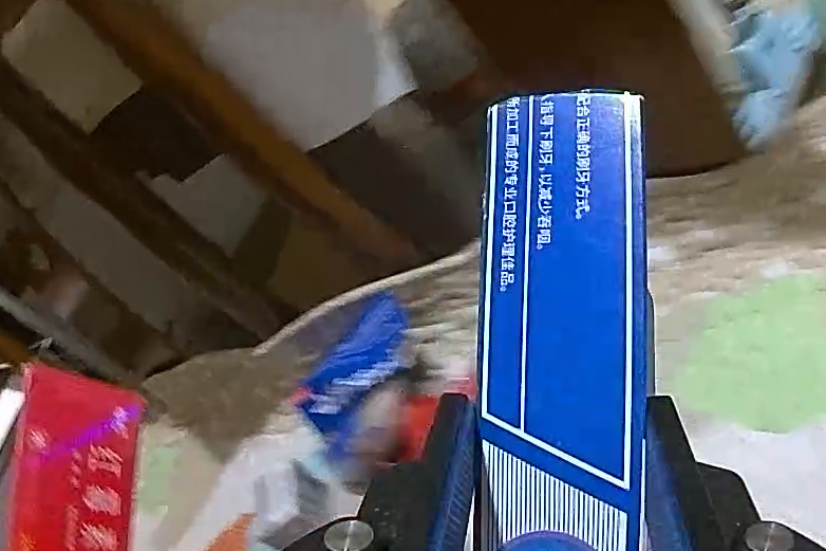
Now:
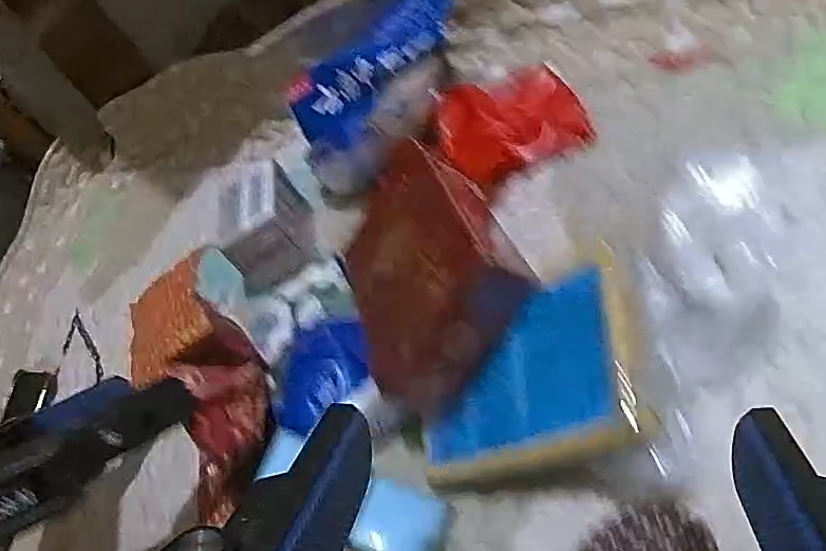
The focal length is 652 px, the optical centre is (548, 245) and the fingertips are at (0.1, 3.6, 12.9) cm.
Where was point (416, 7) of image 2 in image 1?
[380, 323]
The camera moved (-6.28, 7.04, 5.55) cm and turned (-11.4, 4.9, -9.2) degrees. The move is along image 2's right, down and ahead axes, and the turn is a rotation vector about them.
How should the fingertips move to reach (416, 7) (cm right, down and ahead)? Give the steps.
Same point in image 1: (380, 323)
Lens distortion: too large to triangulate
Estimated depth ≈ 29.6 cm
Right of the camera ≈ -6.4 cm
Down from the camera ≈ -11.5 cm
From the fingertips = (right, down, depth) - fingertips = (-6.4, -11.5, 29.6) - (0.1, 3.6, 12.9) = (-6.5, -15.1, 16.7) cm
Between the fingers? no
